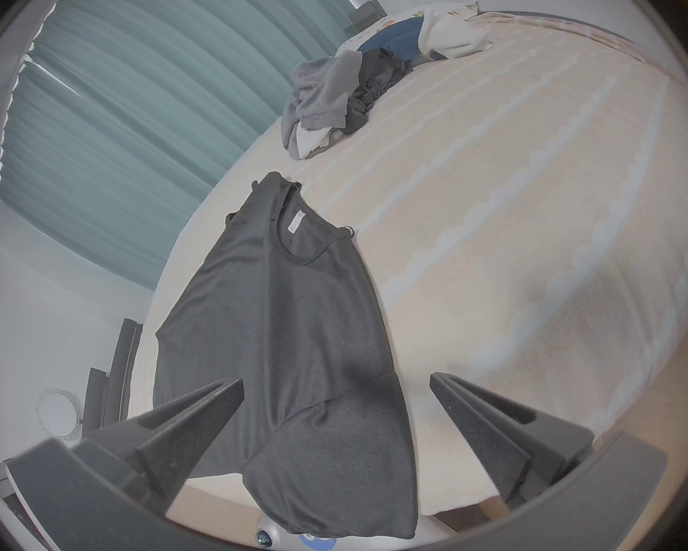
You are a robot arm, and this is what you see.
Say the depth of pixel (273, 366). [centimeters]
17.7 cm

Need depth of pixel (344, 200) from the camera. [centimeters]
23.7 cm

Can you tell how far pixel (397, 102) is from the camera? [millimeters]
285 mm

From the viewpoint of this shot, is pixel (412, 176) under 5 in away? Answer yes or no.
no

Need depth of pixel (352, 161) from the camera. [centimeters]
26.9 cm

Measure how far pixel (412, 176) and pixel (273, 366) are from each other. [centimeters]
22.9 cm

